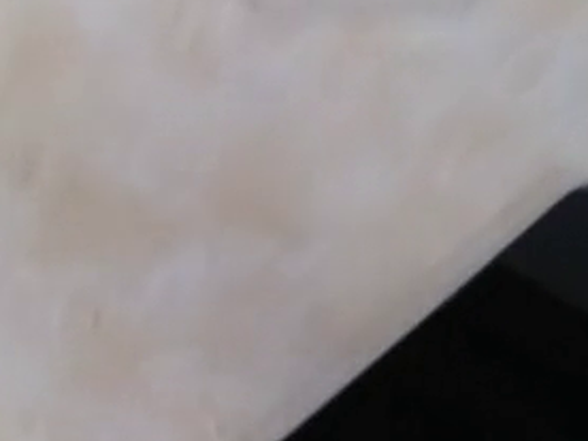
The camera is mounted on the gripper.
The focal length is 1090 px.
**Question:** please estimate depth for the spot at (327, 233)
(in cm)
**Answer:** 25.6 centimetres

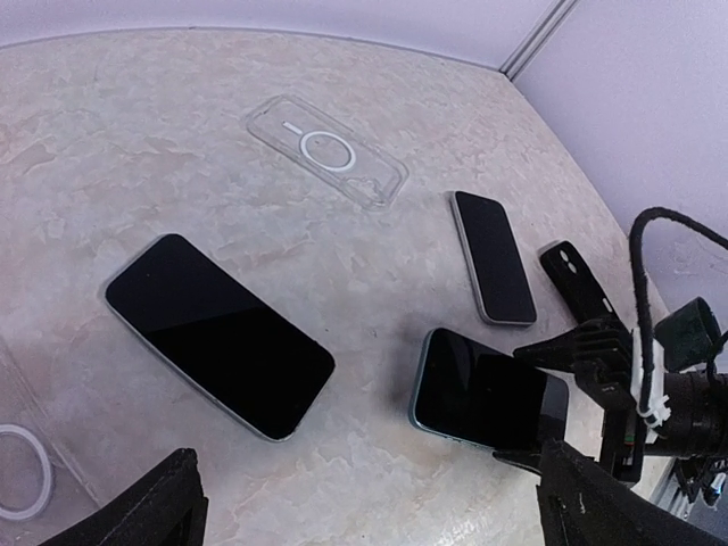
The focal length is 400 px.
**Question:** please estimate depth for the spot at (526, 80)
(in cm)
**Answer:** 76.1 centimetres

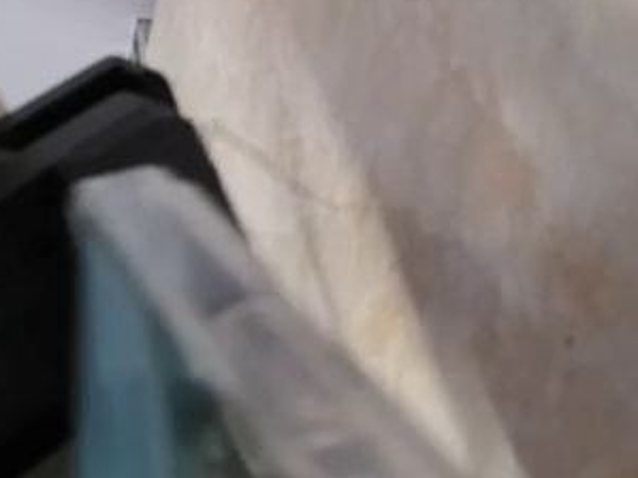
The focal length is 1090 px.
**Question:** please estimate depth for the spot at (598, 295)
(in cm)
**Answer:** 16.3 centimetres

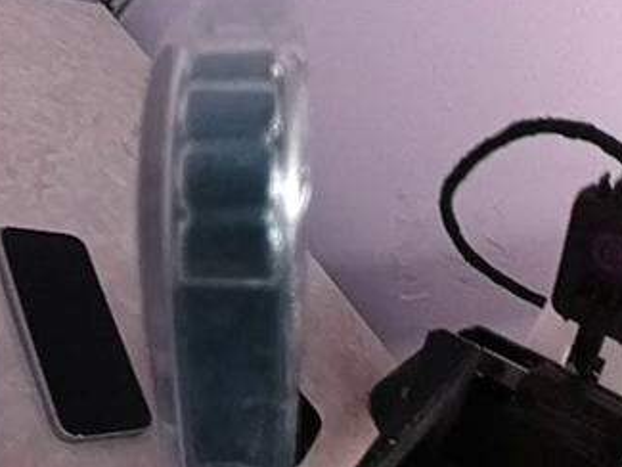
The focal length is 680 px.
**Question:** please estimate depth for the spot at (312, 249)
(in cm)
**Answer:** 82.7 centimetres

